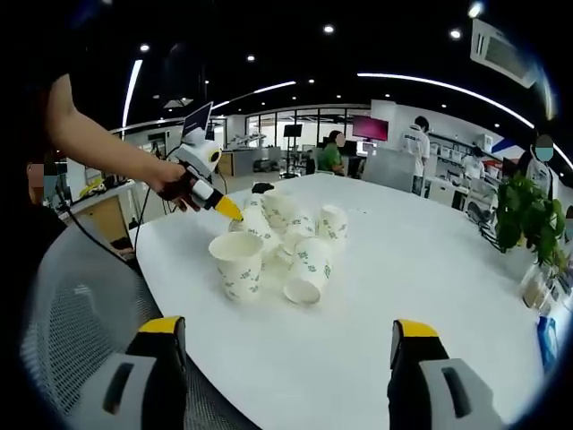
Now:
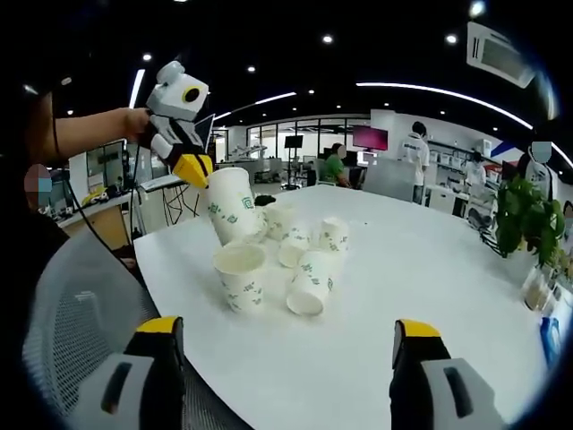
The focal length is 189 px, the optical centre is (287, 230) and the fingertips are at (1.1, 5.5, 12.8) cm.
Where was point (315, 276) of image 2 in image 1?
[312, 263]
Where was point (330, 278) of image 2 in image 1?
[328, 265]
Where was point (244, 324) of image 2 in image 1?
[241, 312]
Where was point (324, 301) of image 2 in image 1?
[321, 289]
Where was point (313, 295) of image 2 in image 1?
[311, 283]
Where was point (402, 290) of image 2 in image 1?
[400, 281]
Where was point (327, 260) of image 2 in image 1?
[324, 247]
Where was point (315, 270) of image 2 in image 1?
[311, 257]
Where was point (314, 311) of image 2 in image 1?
[311, 299]
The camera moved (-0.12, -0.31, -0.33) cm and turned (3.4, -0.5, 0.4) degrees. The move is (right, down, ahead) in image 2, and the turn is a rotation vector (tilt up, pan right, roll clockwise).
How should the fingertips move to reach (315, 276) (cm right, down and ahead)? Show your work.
Match in image 1: (312, 263)
Lens distortion: small
Corrected for the turn = (312, 263) rotated by (-3.4, 0.5, -0.4) degrees = (314, 275)
Parallax in x = 314 - 315 = -1 px, too small to triangulate
Depth by eye ≈ 25.1 cm
Right of the camera ≈ 3.9 cm
Down from the camera ≈ 6.3 cm
From the fingertips = (right, down, depth) - fingertips = (3.9, 6.3, 25.1) - (1.1, 5.5, 12.8) = (2.8, 0.8, 12.3) cm
Between the fingers? no
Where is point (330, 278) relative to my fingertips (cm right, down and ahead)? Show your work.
Match in image 1: (328, 265)
Lens distortion: small
Corrected for the turn = (328, 265) rotated by (-3.4, 0.5, -0.4) degrees = (331, 277)
Parallax in x = 331 - 330 = 1 px, too small to triangulate
Depth by eye ≈ 26.4 cm
Right of the camera ≈ 6.3 cm
Down from the camera ≈ 6.9 cm
From the fingertips = (right, down, depth) - fingertips = (6.3, 6.9, 26.4) - (1.1, 5.5, 12.8) = (5.2, 1.4, 13.6) cm
Between the fingers? no
